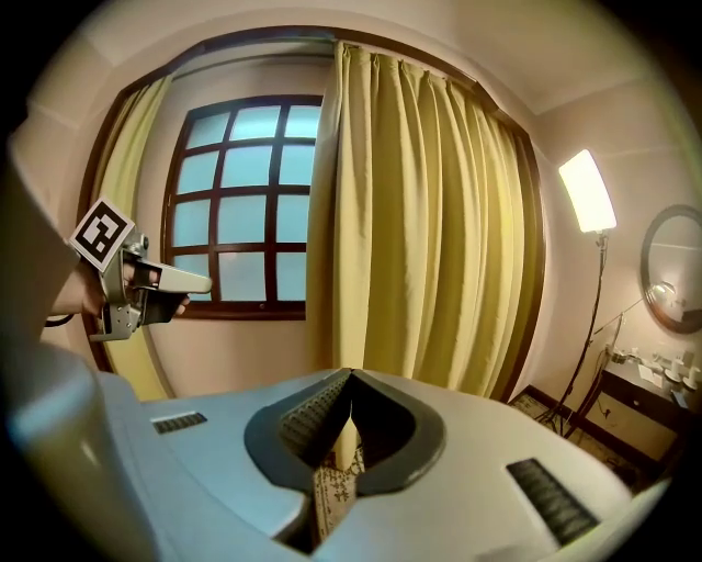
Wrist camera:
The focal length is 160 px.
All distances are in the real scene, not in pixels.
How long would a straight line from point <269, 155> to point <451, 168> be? 0.848 m.
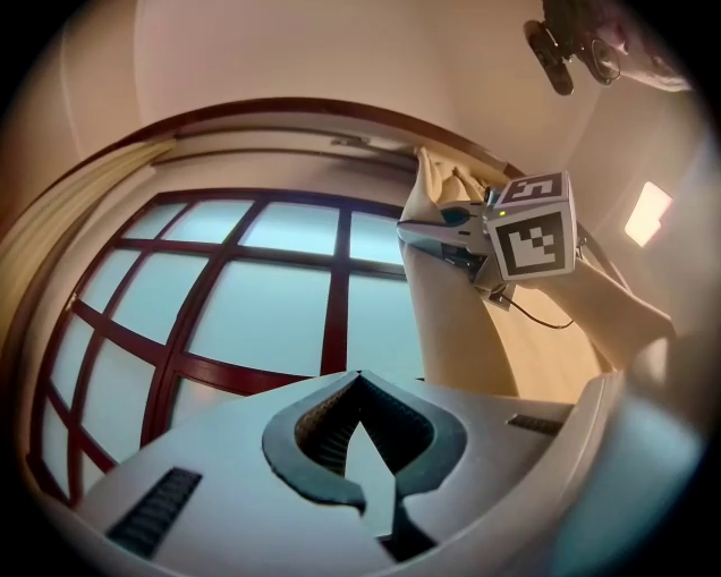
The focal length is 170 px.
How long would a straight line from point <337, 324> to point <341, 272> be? 0.119 m.
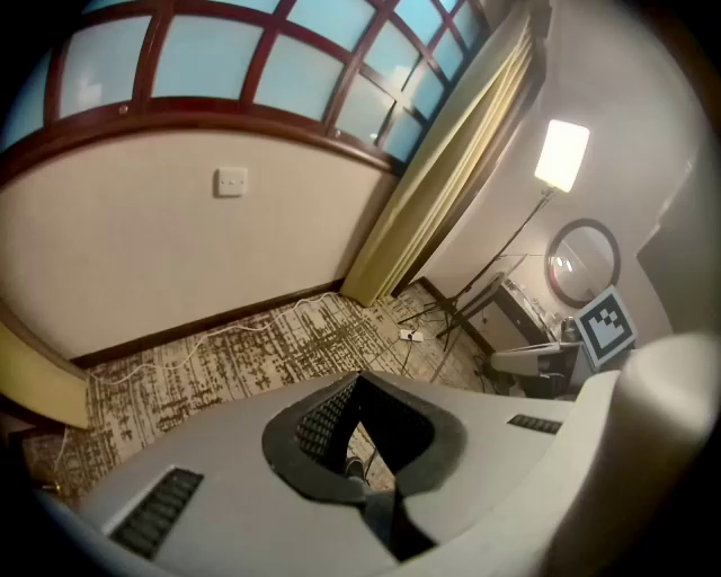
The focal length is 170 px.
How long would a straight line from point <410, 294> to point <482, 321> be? 0.852 m.
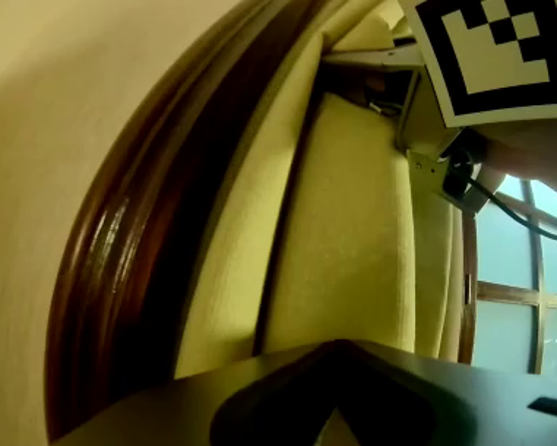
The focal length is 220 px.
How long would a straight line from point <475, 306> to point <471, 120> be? 0.473 m.
